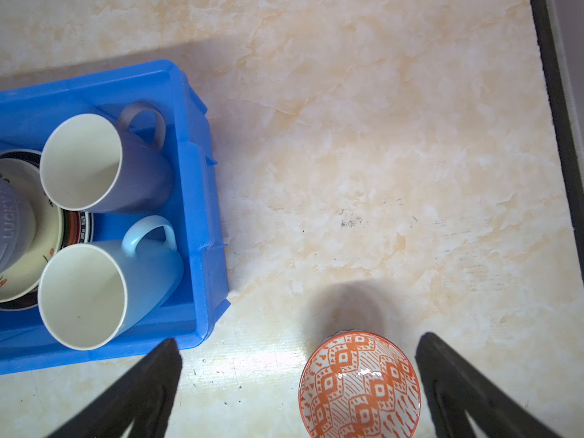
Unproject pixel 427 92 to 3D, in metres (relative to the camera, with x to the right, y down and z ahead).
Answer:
(0.171, -0.149, 0.298)

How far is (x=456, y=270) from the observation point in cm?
29.1

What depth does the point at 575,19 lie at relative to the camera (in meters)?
0.297

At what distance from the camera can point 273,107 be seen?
31.4 centimetres

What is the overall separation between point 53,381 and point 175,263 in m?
0.231

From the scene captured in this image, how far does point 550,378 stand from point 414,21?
1.425 ft

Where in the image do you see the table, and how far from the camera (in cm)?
(375,152), 30.2 cm

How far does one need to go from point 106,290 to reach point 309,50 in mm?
348

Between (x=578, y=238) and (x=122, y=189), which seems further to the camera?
(x=578, y=238)

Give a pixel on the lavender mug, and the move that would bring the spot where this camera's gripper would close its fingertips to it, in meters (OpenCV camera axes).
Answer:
(83, 162), offset (-0.225, -0.103, 0.172)

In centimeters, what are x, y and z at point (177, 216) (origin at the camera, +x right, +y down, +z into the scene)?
(-14.5, -0.4, 31.9)

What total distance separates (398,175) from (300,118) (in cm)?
14.1

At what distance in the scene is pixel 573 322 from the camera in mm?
279

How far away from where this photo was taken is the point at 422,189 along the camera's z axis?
0.972 feet

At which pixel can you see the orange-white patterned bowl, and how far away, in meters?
(360,382), 0.288 meters

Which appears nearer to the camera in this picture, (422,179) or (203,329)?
(203,329)

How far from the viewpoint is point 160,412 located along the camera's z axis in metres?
0.086

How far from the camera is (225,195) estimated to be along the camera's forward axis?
1.039ft

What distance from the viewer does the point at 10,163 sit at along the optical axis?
0.963 feet

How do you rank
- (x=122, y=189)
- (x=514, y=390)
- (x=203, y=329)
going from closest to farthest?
(x=203, y=329), (x=122, y=189), (x=514, y=390)
